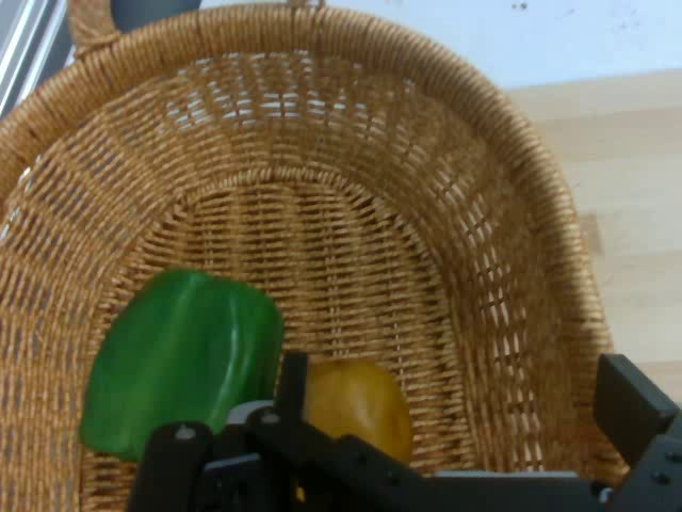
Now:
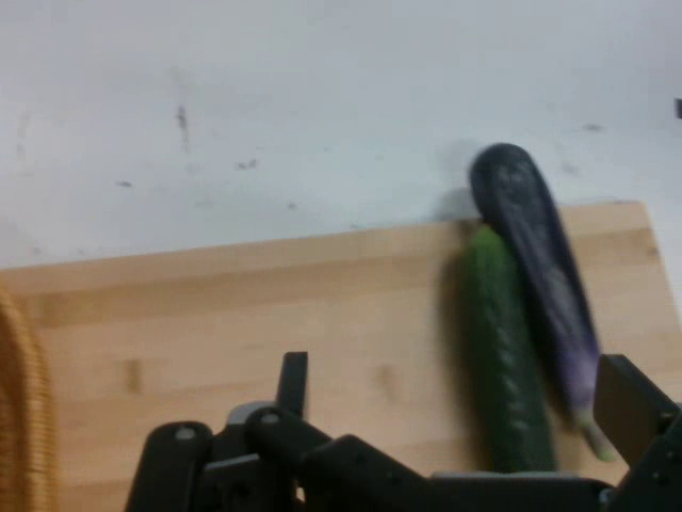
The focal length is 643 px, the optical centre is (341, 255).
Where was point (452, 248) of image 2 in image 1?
out of view
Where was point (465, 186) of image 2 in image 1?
out of view
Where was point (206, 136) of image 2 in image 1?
out of view
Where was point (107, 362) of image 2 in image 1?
hidden
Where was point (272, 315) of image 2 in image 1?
out of view
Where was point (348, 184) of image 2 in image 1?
out of view
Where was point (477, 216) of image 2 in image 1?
out of view
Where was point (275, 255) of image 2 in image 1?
out of view
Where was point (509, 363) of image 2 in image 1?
out of view
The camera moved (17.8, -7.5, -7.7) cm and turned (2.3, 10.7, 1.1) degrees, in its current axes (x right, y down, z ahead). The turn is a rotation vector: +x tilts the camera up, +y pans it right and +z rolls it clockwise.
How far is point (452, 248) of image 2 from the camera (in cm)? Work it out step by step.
Same point in image 1: out of view, so can't triangulate
Estimated depth ~ 42.5 cm
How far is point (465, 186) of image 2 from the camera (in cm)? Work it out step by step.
Same point in image 1: out of view, so can't triangulate
Estimated depth ~ 44.5 cm
